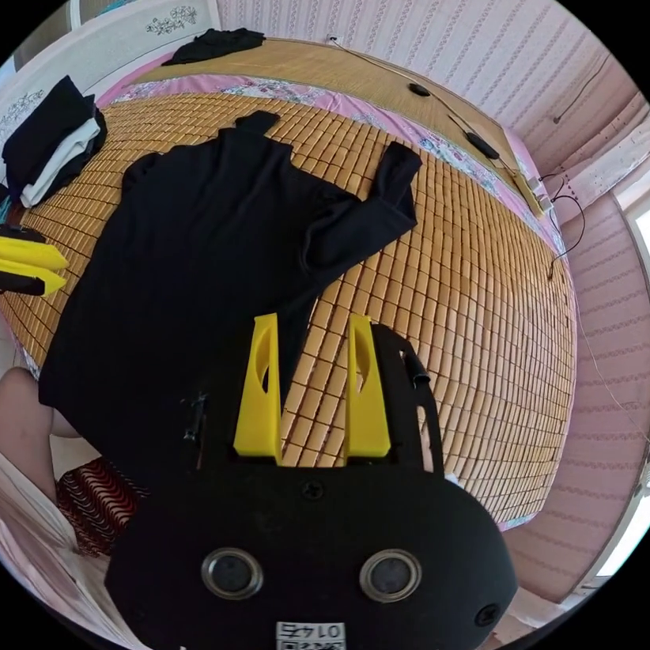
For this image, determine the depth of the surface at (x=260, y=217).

33.4 cm

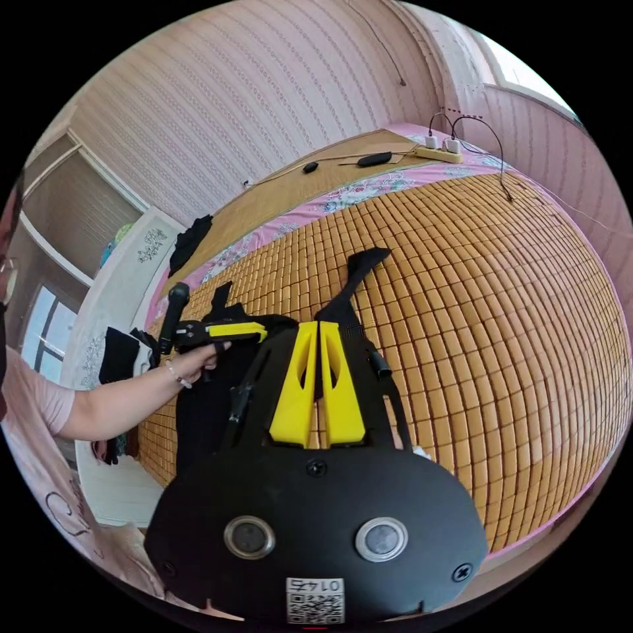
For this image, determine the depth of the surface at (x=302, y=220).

59.2 cm

